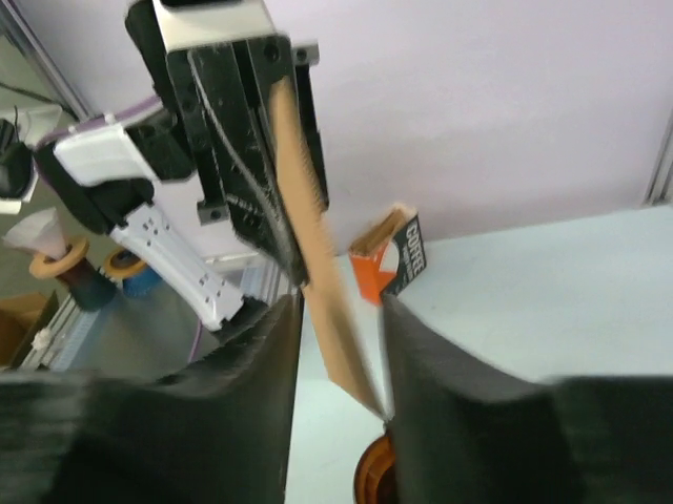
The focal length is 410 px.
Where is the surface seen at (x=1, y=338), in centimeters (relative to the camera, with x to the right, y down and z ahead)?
(-94.6, 23.5, 113.3)

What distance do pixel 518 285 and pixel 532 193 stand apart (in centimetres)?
22.2

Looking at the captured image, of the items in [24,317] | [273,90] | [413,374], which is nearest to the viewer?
[413,374]

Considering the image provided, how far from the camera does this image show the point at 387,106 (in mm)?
714

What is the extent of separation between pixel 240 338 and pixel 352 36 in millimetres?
652

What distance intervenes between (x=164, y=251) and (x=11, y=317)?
101.1cm

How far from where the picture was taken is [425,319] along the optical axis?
696 mm

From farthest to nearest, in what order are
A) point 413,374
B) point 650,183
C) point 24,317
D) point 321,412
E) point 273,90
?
point 24,317, point 650,183, point 321,412, point 273,90, point 413,374

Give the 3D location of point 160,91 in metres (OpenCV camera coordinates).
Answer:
(-0.134, -0.121, 0.302)

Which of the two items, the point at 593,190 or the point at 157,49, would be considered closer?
the point at 157,49

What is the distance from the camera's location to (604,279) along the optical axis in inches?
26.45

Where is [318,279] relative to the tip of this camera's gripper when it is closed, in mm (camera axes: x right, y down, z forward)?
(-8, -6, 19)

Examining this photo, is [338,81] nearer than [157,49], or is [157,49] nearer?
[157,49]

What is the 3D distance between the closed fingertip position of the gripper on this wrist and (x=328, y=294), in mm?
15

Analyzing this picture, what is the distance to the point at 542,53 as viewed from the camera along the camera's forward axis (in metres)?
0.64

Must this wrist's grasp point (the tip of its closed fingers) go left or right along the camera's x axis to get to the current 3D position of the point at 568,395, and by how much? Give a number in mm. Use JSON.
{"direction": "right", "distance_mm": 20}

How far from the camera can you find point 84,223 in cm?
48.9

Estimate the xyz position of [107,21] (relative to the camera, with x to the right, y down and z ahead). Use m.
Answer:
(-0.369, -0.369, 0.642)

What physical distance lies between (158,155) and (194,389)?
1.041 ft

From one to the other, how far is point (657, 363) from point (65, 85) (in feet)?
3.34

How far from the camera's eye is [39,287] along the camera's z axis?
120.5 cm

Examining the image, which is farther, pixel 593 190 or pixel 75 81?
pixel 593 190

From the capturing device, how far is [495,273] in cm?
73.5

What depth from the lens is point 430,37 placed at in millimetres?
637

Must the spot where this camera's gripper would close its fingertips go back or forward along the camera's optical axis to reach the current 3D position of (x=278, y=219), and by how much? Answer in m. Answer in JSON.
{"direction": "forward", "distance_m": 0.031}

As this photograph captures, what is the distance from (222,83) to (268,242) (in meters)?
0.08

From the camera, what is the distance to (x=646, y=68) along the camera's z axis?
0.65m
